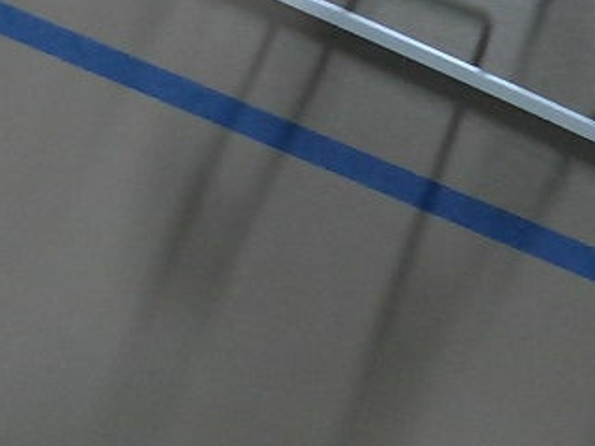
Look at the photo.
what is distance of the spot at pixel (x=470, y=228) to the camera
Roughly 27.1 centimeters from the viewpoint.
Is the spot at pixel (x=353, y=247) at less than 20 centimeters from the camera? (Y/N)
N.
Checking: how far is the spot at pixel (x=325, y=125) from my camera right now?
27.3 centimeters or so.
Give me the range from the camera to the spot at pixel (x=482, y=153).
The depth is 27.2 centimeters.
